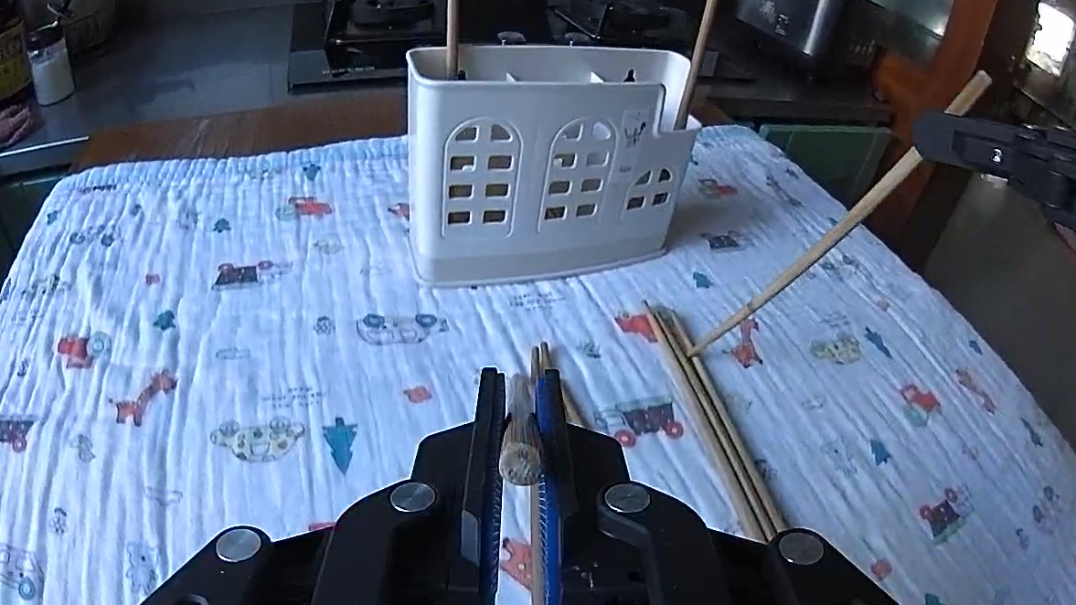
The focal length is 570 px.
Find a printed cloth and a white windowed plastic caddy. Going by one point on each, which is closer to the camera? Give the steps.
Printed cloth: pixel (169, 349), depth ≈ 29.7 cm
White windowed plastic caddy: pixel (548, 175), depth ≈ 34.4 cm
Comparison: 29.7 < 34.4
Closer to the camera: printed cloth
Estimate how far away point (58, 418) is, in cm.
23.4
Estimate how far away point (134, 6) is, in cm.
83.7
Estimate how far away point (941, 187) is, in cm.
100.5
